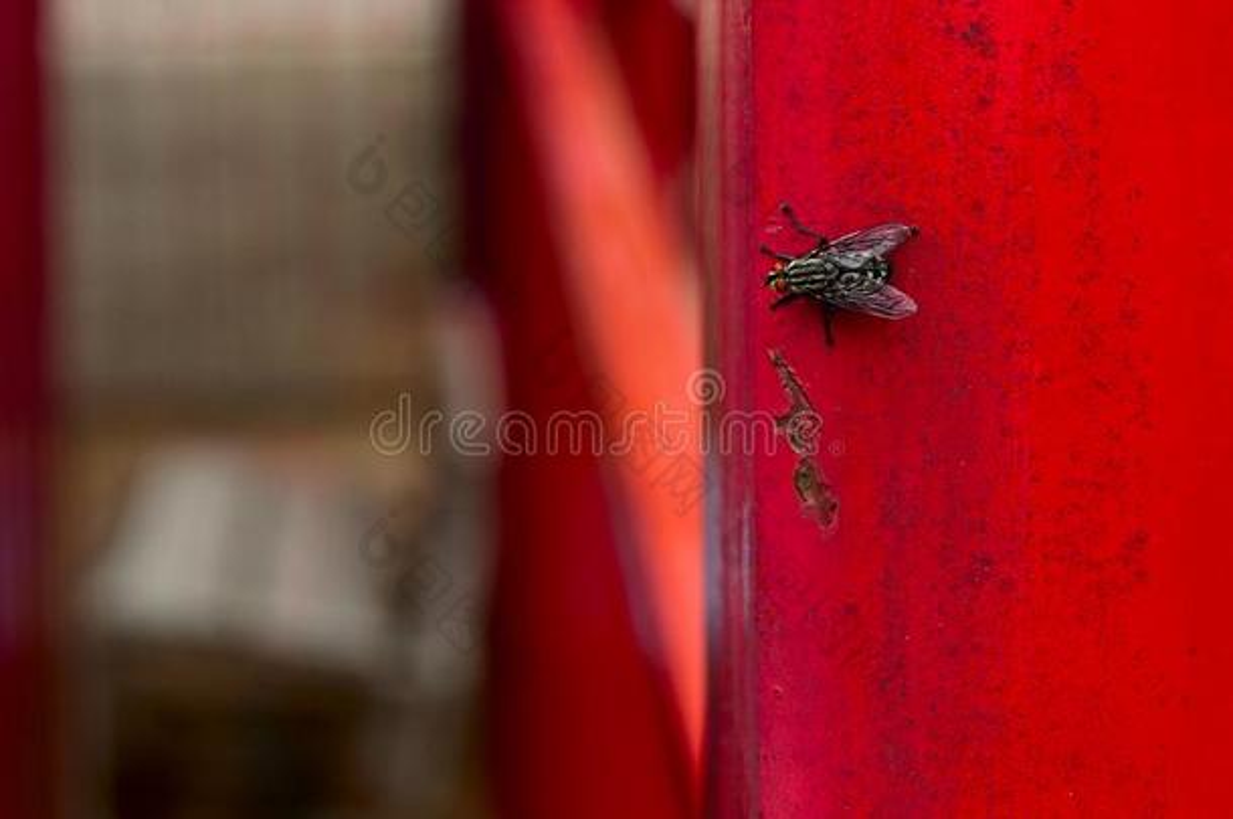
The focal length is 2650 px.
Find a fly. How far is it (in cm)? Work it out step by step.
Location: (843, 271)
Edges: (771, 269), (914, 302)
Apparent span = √((914 − 771)² + (302 − 269)²) = 147 px
Real span ≈ 1.1 cm
Depth = focal length × real span / apparent span = 2650 × 1.1 / 147 = 19.8 cm
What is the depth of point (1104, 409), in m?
0.209
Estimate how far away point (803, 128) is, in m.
0.209
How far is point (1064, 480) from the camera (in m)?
0.209
